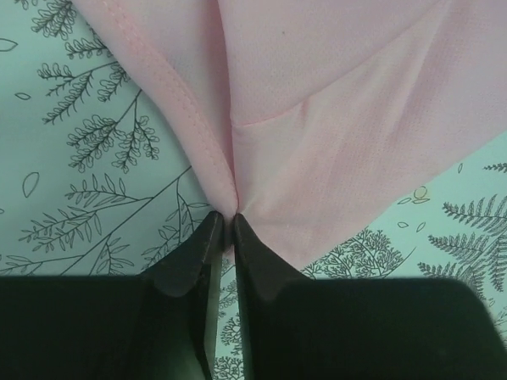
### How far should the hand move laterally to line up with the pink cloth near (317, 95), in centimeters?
right: 3.8 centimeters

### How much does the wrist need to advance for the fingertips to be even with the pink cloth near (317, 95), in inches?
1.4 inches

